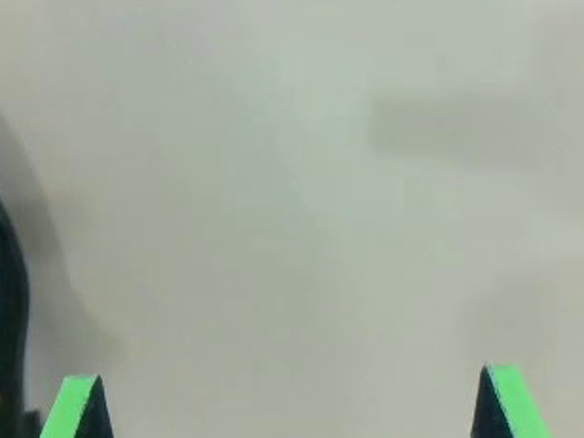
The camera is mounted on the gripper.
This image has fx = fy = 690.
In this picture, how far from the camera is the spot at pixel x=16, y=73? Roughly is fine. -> 38 centimetres
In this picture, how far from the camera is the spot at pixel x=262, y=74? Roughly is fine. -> 36 centimetres
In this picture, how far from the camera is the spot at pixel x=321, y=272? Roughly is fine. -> 38 centimetres
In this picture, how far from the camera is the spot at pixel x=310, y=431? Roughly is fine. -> 42 centimetres
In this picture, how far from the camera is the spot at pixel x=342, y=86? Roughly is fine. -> 35 centimetres
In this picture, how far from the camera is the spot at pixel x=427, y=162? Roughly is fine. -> 35 centimetres
